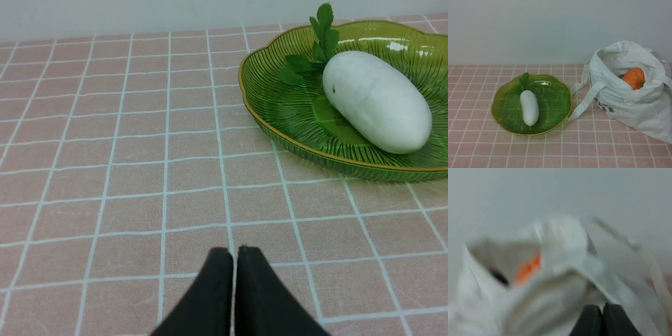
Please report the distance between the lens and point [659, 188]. 20.6 in
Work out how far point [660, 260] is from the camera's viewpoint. 23.0 in
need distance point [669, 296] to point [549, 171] 10.5 in
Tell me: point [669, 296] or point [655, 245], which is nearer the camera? Point [669, 296]
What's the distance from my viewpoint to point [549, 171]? 21.1 in
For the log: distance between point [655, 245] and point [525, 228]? 8.8 in
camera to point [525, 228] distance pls 23.1 in
